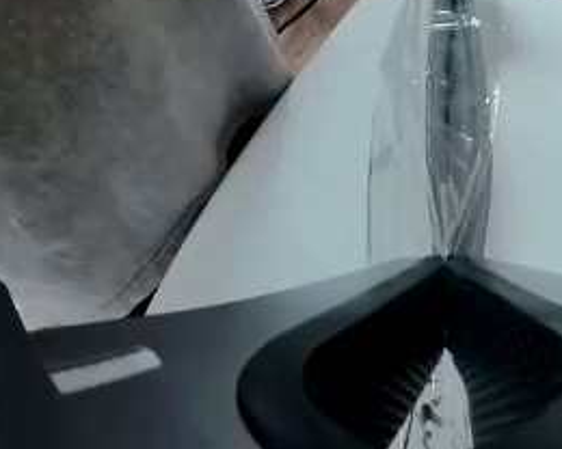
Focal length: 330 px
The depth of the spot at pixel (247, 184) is 260 millimetres.
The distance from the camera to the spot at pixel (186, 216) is 275 millimetres.
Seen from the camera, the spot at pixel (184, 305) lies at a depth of 249 millimetres.
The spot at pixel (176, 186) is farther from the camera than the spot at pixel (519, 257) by 61 millimetres.
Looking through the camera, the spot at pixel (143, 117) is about 206 millimetres away.
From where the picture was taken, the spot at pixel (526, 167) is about 203 millimetres away.
